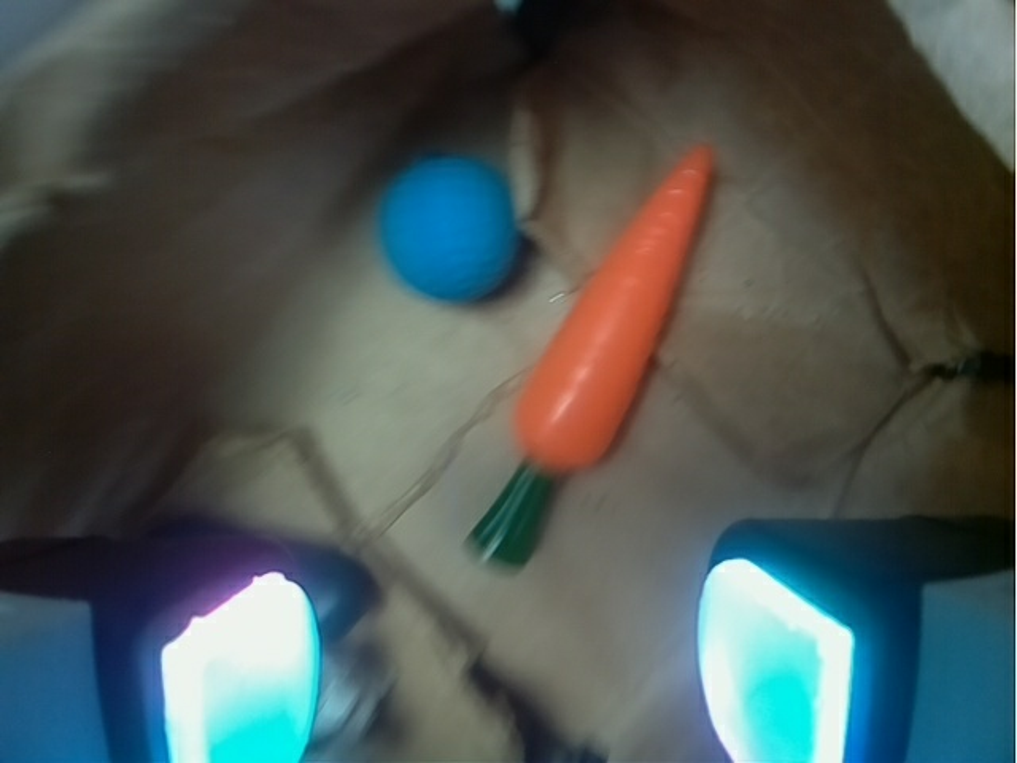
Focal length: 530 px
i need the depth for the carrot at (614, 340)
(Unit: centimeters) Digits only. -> 13.9
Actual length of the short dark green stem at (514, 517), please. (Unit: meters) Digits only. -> 0.031
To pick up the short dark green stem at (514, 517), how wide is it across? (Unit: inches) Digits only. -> 0.6
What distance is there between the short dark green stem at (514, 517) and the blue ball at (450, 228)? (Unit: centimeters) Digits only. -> 8.1
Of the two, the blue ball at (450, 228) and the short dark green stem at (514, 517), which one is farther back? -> short dark green stem
